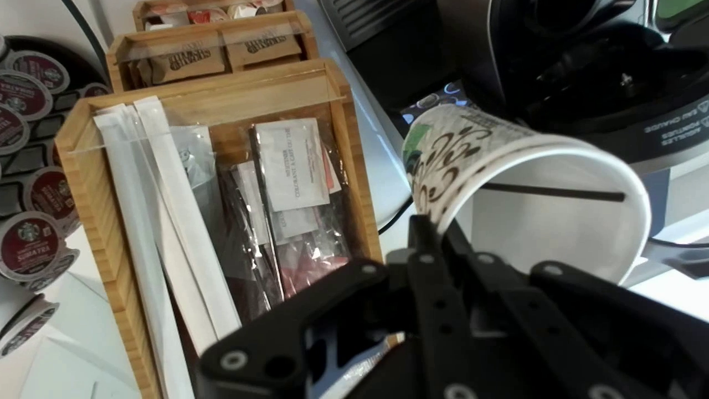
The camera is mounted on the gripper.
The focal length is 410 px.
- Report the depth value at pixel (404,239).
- I'd say 31.9 inches.
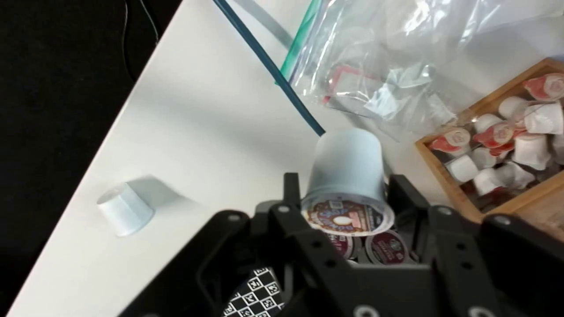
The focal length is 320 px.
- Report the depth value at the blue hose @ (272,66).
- I'd say 11.4 inches.
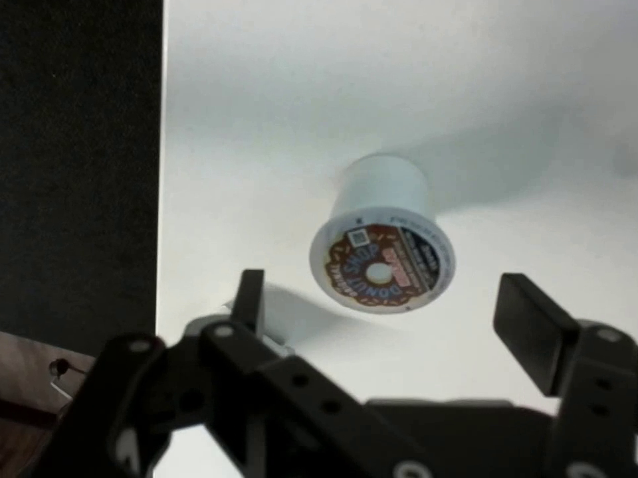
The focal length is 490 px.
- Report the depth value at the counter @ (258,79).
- I'd say 7.1 inches.
